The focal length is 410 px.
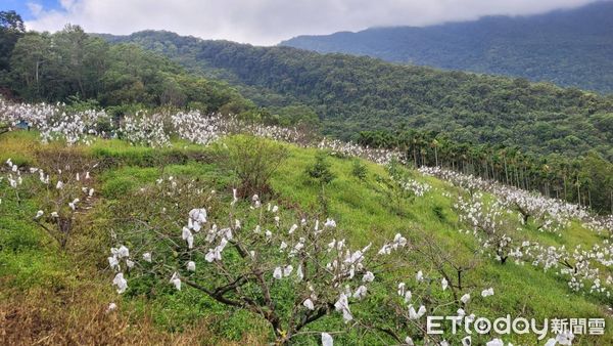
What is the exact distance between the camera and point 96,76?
50344 mm

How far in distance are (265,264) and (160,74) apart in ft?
180

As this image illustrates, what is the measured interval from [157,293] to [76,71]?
50.8 m

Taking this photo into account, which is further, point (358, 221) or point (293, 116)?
point (293, 116)

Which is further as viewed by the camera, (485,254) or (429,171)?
(429,171)

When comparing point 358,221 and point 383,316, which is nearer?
point 383,316

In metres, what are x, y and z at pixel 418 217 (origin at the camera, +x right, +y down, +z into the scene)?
(4.95, 1.97, 18.16)

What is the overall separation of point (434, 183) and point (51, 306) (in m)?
27.7

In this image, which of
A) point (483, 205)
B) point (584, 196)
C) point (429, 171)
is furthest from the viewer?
point (584, 196)

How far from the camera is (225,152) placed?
1716cm

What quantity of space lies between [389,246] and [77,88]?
53.4 metres

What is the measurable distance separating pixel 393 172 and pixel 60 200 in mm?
14412

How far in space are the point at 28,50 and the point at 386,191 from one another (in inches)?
1867

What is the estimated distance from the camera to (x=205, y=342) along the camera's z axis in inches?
254

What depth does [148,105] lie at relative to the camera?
143ft

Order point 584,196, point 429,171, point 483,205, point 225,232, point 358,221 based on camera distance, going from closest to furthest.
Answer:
point 225,232 → point 358,221 → point 483,205 → point 429,171 → point 584,196

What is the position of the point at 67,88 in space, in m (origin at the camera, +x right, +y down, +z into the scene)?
(-29.00, -10.24, 49.88)

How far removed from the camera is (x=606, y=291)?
16.4 m

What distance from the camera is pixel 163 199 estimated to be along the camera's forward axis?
11016 millimetres

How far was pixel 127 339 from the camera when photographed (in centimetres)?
560

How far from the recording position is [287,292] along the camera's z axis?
8.46 m

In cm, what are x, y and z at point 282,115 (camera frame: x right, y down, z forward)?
(-383, -921, 6550)

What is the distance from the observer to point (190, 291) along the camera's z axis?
7984 mm
